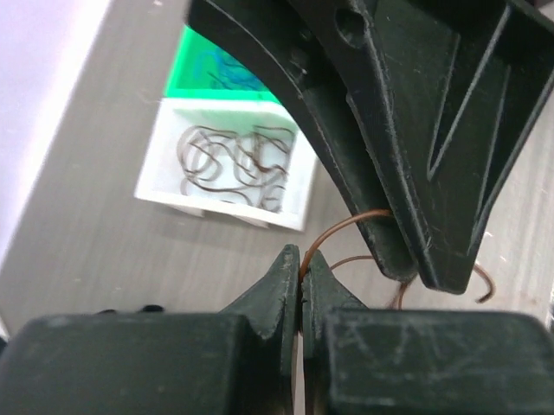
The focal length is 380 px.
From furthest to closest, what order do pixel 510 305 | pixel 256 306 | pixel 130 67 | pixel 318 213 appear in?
1. pixel 130 67
2. pixel 318 213
3. pixel 510 305
4. pixel 256 306

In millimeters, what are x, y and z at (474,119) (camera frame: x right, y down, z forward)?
(57, -25, 104)

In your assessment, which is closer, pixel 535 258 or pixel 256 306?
pixel 256 306

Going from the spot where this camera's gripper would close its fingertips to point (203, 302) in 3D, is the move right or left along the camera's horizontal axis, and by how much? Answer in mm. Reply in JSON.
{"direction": "left", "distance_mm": 94}

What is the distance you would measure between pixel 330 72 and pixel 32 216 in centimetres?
61.4

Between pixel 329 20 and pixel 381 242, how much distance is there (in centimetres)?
7.0

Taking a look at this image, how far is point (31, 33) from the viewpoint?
0.58m

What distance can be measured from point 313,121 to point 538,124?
344mm

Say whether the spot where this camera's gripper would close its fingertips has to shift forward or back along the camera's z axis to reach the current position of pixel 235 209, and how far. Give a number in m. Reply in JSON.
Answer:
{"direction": "forward", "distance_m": 0.222}

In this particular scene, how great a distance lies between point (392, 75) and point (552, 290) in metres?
0.33

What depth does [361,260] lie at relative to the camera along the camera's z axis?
38.9cm

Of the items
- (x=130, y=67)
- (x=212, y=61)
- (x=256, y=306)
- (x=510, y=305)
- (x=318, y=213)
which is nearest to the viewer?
(x=256, y=306)

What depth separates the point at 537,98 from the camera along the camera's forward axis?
99 mm

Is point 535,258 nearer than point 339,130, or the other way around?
point 339,130

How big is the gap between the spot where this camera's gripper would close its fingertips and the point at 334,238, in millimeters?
263

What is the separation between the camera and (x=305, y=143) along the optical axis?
0.40 metres

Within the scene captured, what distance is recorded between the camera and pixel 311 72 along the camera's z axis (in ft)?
0.40

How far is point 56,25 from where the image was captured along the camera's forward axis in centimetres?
61.1

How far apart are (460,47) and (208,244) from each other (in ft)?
1.31

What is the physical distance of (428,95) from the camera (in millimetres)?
99

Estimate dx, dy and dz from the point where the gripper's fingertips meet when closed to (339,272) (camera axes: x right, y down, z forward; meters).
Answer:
(0.058, 0.051, 0.246)

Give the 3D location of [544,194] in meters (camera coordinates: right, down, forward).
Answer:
(0.256, -0.013, 0.337)

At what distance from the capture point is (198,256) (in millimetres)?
466

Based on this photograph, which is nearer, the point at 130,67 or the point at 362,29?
the point at 362,29

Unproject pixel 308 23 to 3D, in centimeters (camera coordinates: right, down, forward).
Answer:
(0.8, -4.8, 9.7)

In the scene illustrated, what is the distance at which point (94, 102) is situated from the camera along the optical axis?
0.60 m

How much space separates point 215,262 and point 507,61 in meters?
0.39
